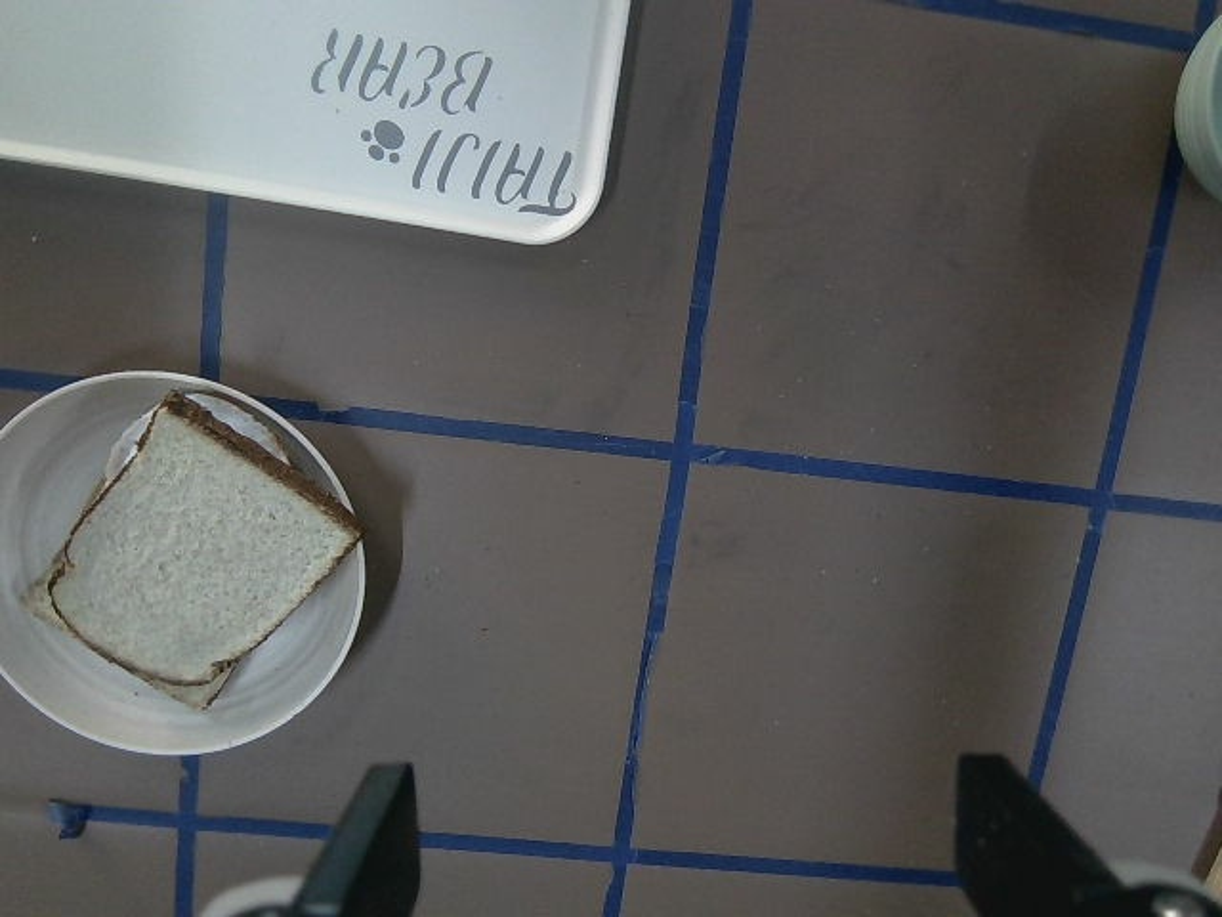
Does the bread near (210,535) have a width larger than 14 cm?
No.
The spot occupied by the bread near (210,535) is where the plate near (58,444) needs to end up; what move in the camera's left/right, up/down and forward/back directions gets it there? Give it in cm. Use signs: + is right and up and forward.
(8.5, -4.4, -1.8)
